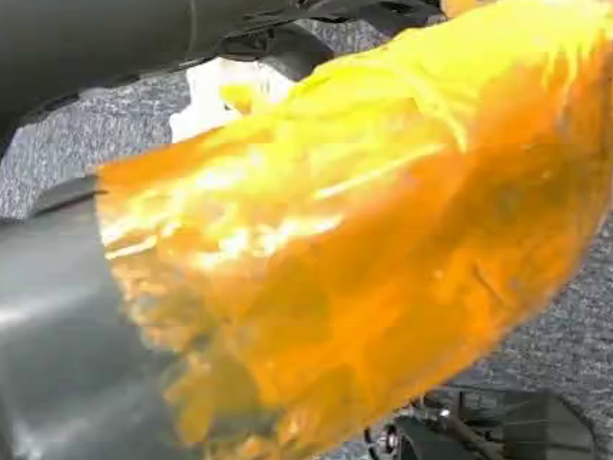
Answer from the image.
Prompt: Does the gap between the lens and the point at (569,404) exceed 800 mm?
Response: No.

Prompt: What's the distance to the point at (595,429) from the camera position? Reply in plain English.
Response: Approximately 572 mm.

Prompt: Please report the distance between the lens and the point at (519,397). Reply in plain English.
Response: It's about 606 mm away.

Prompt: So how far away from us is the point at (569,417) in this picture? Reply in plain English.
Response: I'd estimate 580 mm.

